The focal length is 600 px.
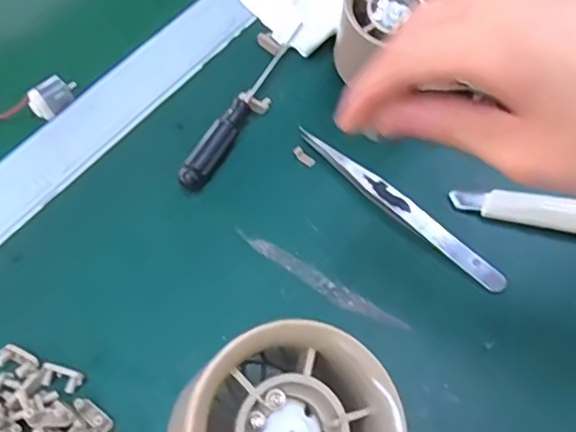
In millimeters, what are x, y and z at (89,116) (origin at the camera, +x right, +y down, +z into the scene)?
(-116, -58, 349)

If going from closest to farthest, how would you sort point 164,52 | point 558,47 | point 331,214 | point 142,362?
point 558,47, point 142,362, point 331,214, point 164,52

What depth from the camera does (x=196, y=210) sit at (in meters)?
0.316

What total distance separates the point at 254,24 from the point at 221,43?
0.025m

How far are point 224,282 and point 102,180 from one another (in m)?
0.096

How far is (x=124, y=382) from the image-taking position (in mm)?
267

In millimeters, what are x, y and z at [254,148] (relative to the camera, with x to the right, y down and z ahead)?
(-19, -38, 335)

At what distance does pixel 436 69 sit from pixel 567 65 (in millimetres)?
41

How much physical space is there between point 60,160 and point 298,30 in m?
0.163

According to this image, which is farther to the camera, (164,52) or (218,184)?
(164,52)

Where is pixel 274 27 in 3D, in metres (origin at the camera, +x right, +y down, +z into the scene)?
(-0.009, -0.121, 0.384)

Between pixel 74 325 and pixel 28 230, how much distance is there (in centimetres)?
6.5

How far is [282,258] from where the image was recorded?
11.70 inches

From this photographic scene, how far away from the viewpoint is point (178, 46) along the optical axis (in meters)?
0.385

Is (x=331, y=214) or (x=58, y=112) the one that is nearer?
(x=331, y=214)

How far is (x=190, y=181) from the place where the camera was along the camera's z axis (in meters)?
0.315

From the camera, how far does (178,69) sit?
375 millimetres

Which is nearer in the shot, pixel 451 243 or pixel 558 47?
pixel 558 47

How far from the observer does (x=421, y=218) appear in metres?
0.298

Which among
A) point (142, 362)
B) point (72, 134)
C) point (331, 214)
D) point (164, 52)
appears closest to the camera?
point (142, 362)

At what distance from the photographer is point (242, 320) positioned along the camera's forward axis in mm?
282

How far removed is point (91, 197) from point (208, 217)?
0.218 feet

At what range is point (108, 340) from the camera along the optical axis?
0.278 m
